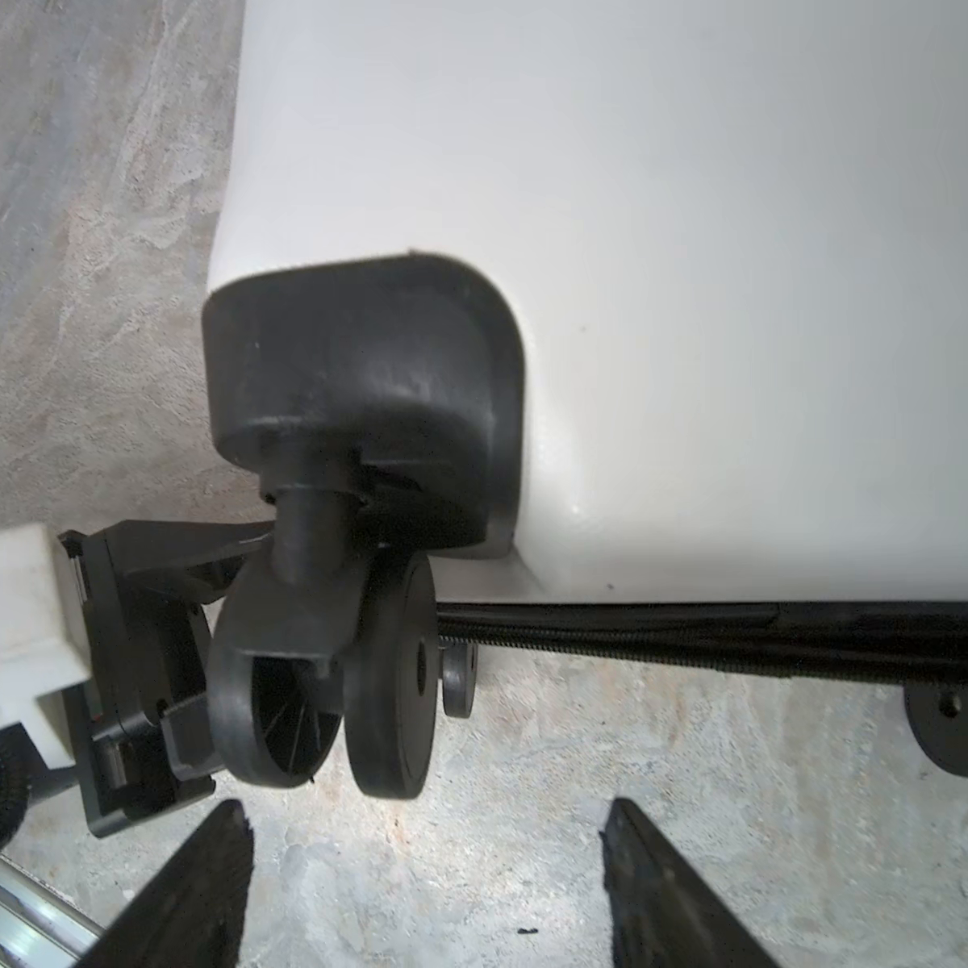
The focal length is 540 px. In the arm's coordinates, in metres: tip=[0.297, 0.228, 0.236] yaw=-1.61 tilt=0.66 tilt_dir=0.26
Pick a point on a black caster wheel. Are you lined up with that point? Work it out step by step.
Black caster wheel: pixel (966, 728)
Where the gripper would land if lowered vertically: (495, 677)
Gap right in the image ~ 0.197 m
Gap up in the image ~ -0.010 m
Image right, in the arm's axes = (cos(yaw), sin(yaw)) = (cos(-1.61), sin(-1.61)) = (-0.039, -0.999)
Image up, in the arm's axes = (-sin(yaw), cos(yaw)) = (0.999, -0.039)
Move = gap right * image right + gap up * image up = 0.197 * (-0.039, -0.999) + (-0.010) * (0.999, -0.039) = (-0.018, -0.196) m
New position = tip + move = (0.297, 0.228) + (-0.018, -0.196) = (0.279, 0.032) m
Length of the move = sqrt((-0.018)**2 + (-0.196)**2) = 0.197 m
Lined up (within 0.02 m)? 0.197 >= 0.02, so no
